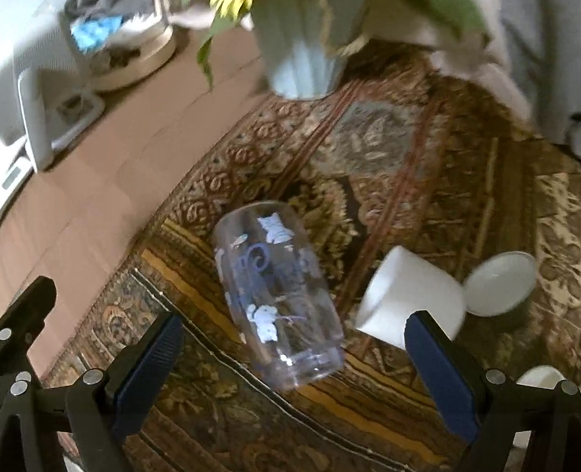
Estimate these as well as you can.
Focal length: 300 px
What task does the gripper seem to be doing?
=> It seems to be reaching down to pick up the clear patterned tumbler.
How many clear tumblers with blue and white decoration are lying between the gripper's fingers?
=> One
Which of the two, the patterned rug seen at [457, 199] or the white cup seen at [410, 298], is further from the camera?
=> The patterned rug is more distant.
In terms of depth, which comes first from the camera: the point at [413, 73] or the point at [360, 163]?
=> The point at [360, 163] is closest.
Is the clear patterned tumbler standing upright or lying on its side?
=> Lying on its side
